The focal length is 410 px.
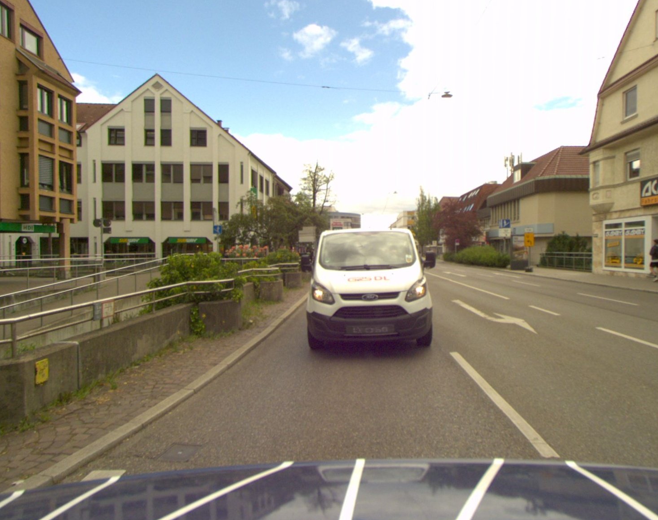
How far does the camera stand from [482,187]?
74.7 m

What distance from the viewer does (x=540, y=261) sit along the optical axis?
34441 millimetres

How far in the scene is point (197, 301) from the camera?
7.43m

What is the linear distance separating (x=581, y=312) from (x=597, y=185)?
15.8 m

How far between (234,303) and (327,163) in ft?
168

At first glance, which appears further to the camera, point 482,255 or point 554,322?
point 482,255

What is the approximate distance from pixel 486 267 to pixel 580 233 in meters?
10.2

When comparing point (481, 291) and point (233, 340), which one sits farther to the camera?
point (481, 291)

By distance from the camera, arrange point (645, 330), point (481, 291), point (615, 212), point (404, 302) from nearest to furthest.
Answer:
point (404, 302), point (645, 330), point (481, 291), point (615, 212)

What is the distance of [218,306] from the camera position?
7.86 metres

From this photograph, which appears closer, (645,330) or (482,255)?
(645,330)

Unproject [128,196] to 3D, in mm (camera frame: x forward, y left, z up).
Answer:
(37396, 17380, 5553)

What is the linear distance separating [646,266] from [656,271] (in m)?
2.29

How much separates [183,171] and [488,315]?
3370 centimetres

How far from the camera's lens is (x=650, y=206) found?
58.2ft

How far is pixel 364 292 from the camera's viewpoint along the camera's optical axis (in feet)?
19.0

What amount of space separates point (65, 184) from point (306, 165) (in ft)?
131

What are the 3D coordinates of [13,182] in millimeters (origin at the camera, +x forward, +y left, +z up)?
(19436, 13946, 3446)

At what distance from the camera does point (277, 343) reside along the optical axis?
7.78m

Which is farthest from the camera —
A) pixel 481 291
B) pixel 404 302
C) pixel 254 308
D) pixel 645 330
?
pixel 481 291

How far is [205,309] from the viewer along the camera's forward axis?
768 cm

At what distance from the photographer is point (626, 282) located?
57.4 feet

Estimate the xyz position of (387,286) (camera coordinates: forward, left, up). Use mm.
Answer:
(6250, -919, -404)
